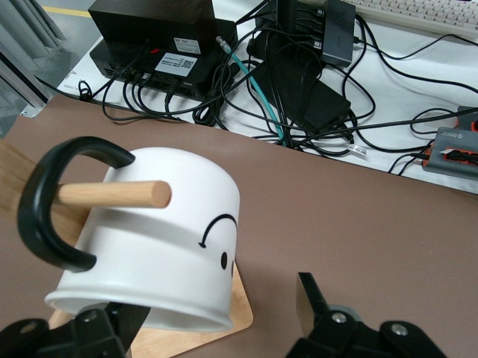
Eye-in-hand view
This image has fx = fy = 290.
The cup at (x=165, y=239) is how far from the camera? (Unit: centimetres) 13.5 cm
